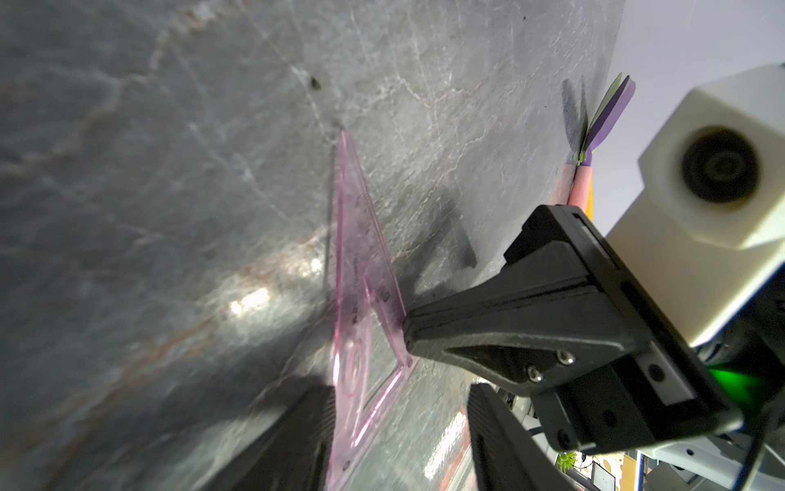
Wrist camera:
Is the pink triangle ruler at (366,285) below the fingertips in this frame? No
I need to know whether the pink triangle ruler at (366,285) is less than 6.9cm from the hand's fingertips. Yes
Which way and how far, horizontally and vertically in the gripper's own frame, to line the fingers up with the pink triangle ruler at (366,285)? 1.0cm to the left, then 3.0cm up
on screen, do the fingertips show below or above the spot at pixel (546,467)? Above
